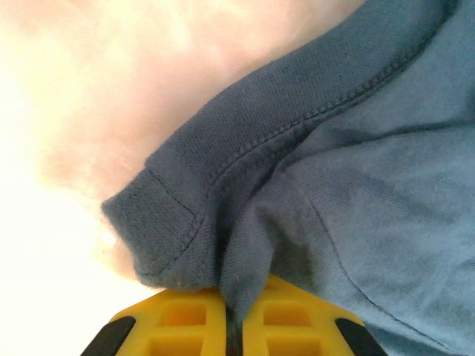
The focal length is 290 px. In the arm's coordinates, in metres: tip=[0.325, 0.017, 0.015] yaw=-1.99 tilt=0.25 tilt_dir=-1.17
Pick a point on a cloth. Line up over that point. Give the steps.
Cloth: at (245, 245)
Where the gripper would land: (232, 278)
Gap right in the picture ≈ 0.002 m
Gap up in the picture ≈ 0.018 m
Picture right, in the arm's axes = (cos(yaw), sin(yaw)) = (cos(-1.99), sin(-1.99)) = (-0.407, -0.913)
Picture up, in the arm's axes = (-sin(yaw), cos(yaw)) = (0.913, -0.407)
Move = gap right × picture right + gap up × picture up = 0.002 × (-0.407, -0.913) + 0.018 × (0.913, -0.407) = (0.016, -0.009) m
Target = tip + move = (0.325, 0.017) + (0.016, -0.009) = (0.341, 0.008) m
Distance to move = √(0.016² + (-0.009)²) = 0.018 m
Already lined up (within 0.02 m)? 0.018 < 0.02, so yes
